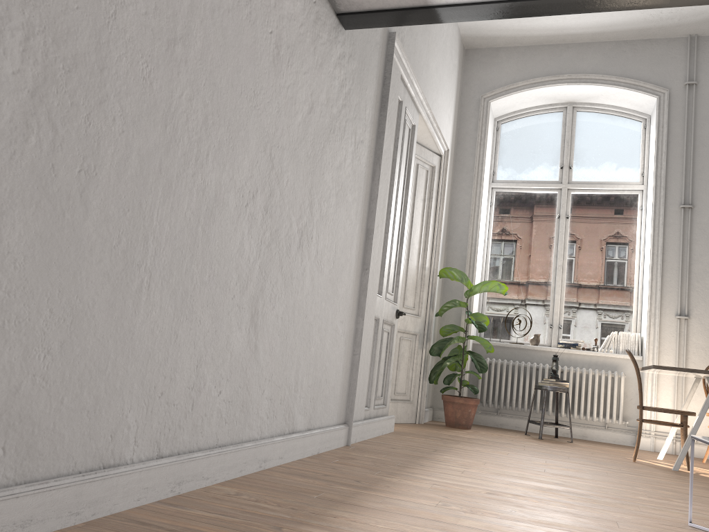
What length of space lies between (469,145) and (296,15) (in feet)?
15.0

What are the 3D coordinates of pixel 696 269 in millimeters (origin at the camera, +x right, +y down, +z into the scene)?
(3493, -22, 6277)

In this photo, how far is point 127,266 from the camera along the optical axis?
1.94 meters

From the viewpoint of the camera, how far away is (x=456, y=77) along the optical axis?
7084 mm

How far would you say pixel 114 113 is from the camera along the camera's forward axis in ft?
6.04

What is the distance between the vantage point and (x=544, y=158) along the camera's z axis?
7457 millimetres

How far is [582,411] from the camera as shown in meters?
6.46

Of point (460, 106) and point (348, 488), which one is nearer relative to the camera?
point (348, 488)

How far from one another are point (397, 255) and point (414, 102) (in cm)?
136

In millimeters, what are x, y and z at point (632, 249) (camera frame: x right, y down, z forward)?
(3156, -253, 6971)

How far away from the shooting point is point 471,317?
6765 mm

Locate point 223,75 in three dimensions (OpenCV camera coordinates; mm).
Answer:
(-511, -764, 2402)

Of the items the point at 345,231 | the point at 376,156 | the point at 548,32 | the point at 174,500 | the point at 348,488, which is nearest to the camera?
the point at 174,500

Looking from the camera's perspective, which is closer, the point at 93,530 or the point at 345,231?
the point at 93,530

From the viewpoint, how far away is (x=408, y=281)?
615 centimetres

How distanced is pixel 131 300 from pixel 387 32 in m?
3.19

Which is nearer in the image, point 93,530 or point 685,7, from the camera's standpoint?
point 93,530

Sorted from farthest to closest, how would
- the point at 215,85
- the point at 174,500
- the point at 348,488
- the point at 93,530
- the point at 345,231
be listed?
the point at 345,231 → the point at 348,488 → the point at 215,85 → the point at 174,500 → the point at 93,530

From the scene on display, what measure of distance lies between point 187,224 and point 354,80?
1.99 meters

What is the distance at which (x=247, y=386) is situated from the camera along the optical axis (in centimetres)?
274

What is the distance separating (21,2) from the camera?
4.96ft

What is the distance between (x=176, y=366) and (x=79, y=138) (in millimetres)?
882

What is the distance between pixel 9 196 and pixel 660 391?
20.6 ft
